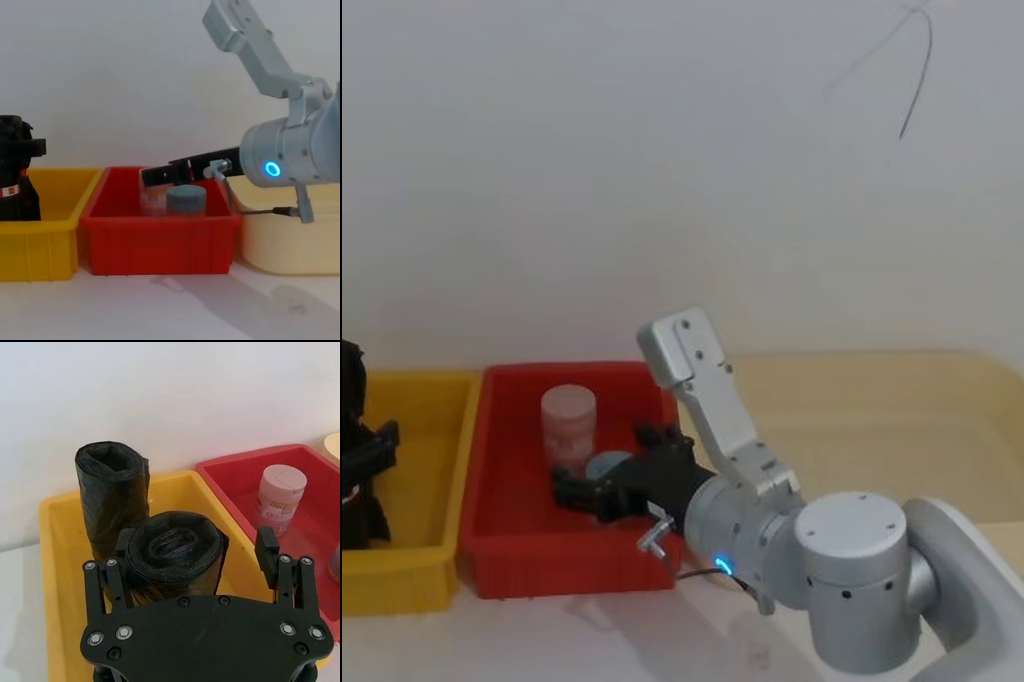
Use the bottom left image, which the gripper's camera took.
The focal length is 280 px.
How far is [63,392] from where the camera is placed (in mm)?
266

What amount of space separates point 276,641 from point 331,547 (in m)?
0.31

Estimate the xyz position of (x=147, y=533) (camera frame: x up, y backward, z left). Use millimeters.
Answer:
(-12, -160, 13)

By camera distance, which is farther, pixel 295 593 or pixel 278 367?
pixel 278 367

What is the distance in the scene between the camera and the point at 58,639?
20.5 centimetres

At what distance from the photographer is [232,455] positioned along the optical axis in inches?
15.41

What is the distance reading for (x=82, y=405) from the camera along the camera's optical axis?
278mm

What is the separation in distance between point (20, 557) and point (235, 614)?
31.1 cm

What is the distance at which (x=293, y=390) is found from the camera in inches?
14.00

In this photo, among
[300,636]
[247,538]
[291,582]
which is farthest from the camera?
[247,538]

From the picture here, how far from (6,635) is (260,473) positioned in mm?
365

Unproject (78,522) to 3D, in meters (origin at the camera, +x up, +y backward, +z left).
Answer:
(-0.012, -0.322, 0.103)

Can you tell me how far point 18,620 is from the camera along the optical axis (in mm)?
284

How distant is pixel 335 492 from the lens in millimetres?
369

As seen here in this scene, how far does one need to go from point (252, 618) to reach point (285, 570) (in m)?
0.05

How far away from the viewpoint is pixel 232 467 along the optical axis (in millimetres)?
384

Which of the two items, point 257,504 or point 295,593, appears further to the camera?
point 257,504

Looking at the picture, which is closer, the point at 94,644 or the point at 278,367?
the point at 94,644

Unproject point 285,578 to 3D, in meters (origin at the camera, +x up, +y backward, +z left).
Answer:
(-0.034, -0.139, -0.059)

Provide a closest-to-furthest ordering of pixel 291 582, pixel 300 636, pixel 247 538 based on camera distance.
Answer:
pixel 300 636
pixel 291 582
pixel 247 538

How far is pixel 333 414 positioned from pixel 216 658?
448 millimetres

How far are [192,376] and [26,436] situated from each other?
0.18 metres

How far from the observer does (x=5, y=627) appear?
279 mm
